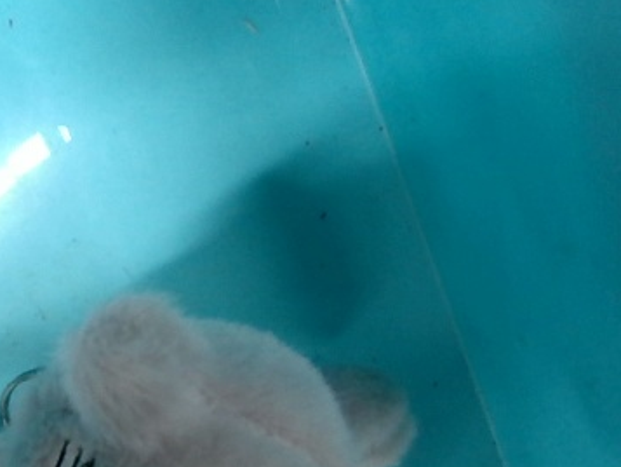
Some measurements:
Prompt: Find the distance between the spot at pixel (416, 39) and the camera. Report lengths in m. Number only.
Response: 0.149

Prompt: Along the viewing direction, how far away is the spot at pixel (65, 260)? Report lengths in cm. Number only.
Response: 17.6

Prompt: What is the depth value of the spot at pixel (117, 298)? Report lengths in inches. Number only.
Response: 7.1

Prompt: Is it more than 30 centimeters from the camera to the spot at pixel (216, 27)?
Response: no

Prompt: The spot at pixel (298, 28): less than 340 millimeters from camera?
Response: yes

